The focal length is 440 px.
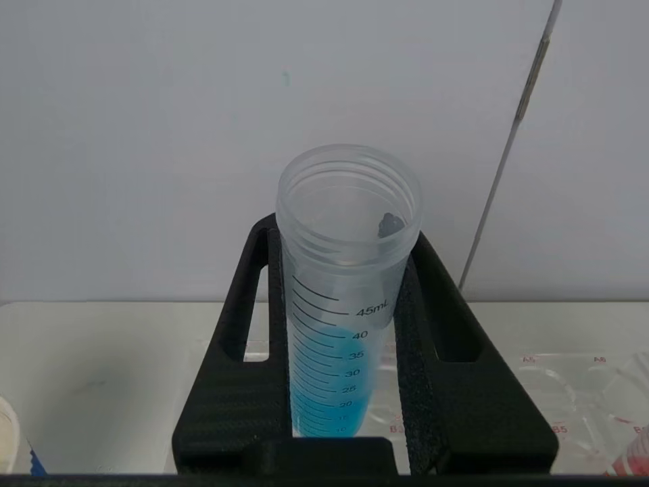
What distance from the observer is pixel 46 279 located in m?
0.33

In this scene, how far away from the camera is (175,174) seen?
0.891 feet

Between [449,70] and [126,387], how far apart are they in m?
0.29

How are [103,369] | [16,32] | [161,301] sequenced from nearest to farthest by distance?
[16,32], [103,369], [161,301]

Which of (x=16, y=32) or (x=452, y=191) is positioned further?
(x=452, y=191)

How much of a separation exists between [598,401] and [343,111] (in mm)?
260

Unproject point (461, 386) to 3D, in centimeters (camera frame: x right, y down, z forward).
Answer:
(2.3, 2.4, 7.4)

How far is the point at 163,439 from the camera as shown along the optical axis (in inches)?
10.82

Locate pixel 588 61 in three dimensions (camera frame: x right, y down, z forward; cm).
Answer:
(14.3, -9.8, 24.3)

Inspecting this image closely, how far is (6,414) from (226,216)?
0.540 feet

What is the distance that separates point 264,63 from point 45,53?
0.12 metres

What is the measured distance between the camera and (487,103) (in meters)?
0.25

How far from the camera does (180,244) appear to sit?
31.2 centimetres

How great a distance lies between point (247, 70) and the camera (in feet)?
0.76

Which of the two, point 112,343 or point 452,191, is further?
point 112,343

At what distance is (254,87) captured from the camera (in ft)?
0.78

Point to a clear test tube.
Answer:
(343, 298)

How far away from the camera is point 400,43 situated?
228mm
